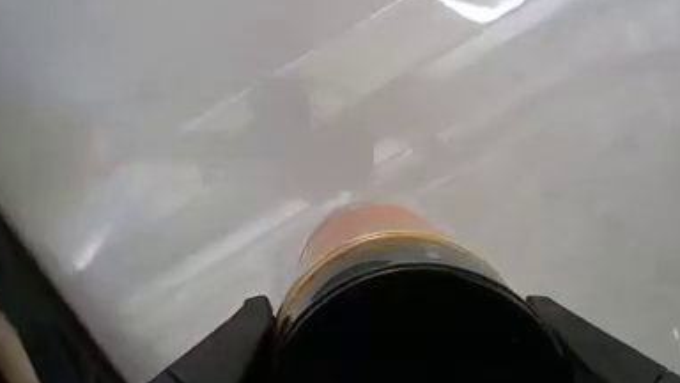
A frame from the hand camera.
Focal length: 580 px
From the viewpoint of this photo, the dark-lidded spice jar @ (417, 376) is 8.1 centimetres away.
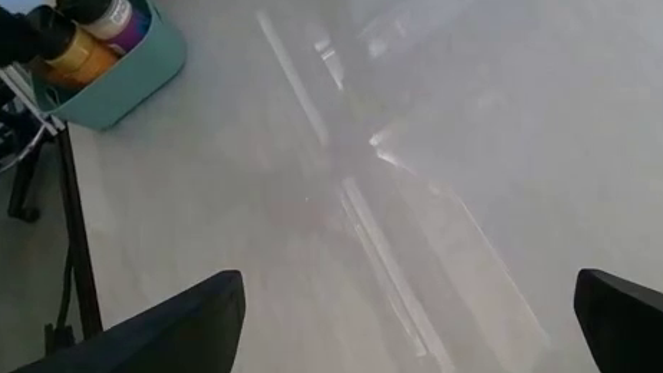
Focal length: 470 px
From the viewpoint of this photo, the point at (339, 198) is 38.2 centimetres away.
